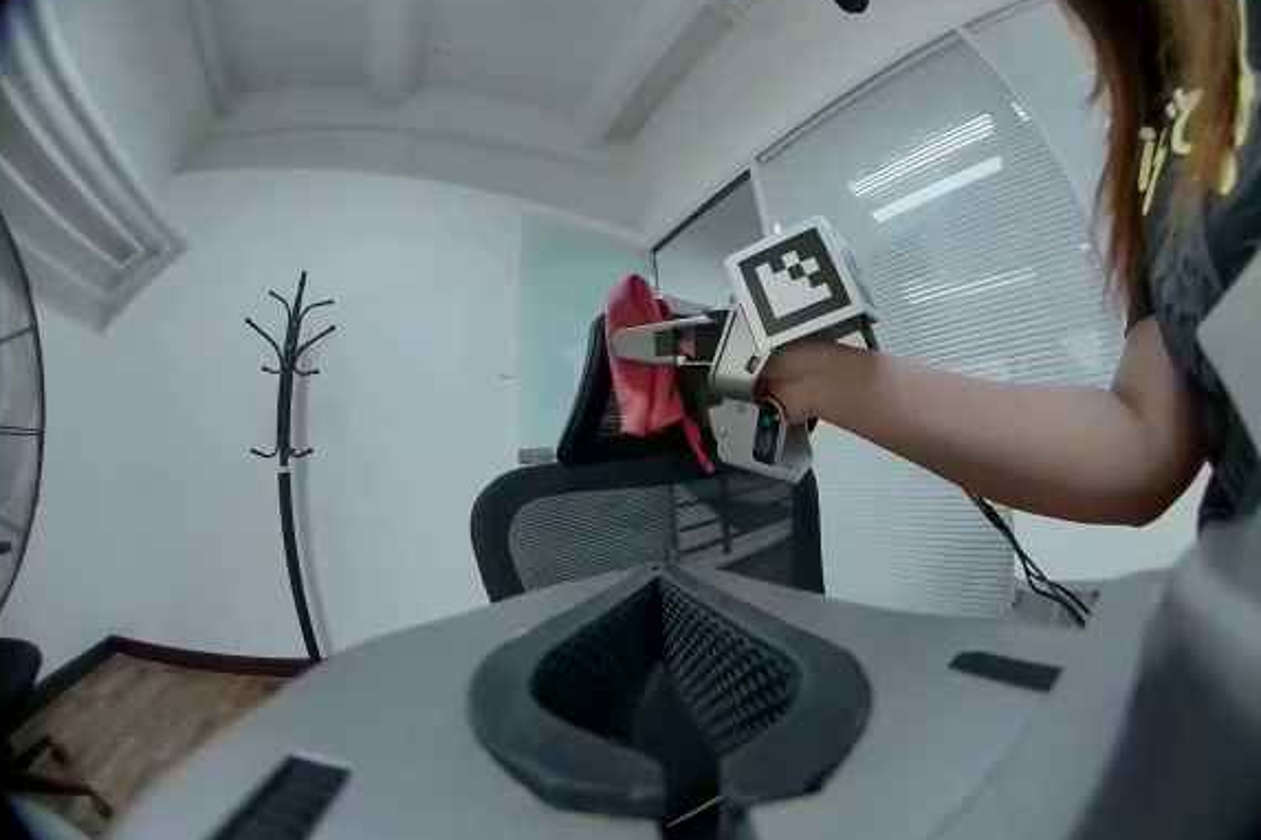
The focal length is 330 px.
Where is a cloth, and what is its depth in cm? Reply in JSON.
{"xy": [639, 379], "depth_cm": 26.7}
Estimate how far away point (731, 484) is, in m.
0.433
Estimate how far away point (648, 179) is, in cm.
221.9
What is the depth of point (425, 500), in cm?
132.5
